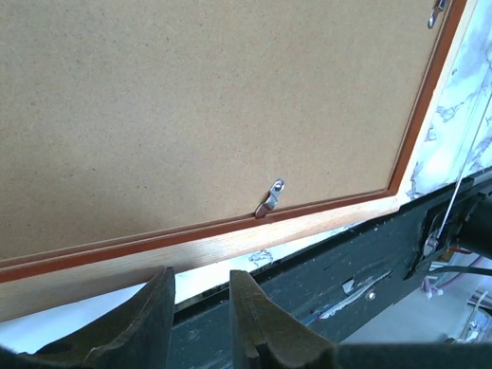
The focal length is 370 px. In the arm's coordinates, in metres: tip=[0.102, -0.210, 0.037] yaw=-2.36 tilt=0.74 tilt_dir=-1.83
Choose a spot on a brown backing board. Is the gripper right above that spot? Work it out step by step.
Brown backing board: at (79, 122)
Spot straight below the gripper: (187, 265)
Offset right in the image ≈ -0.032 m
Offset up in the image ≈ 0.063 m
Image right, in the arm's axes = (cos(yaw), sin(yaw)) = (cos(-2.36), sin(-2.36)) = (-0.710, -0.704)
Image up, in the arm's axes = (-sin(yaw), cos(yaw)) = (0.704, -0.710)
Move = offset right × image right + offset up × image up = -0.032 × (-0.710, -0.704) + 0.063 × (0.704, -0.710) = (0.067, -0.022) m
Goal = tip + move = (0.102, -0.210) + (0.067, -0.022) = (0.169, -0.232) m
Distance to move = √(0.067² + (-0.022)²) = 0.071 m
Lined up (within 0.02 m)? 0.071 ≥ 0.02, so no
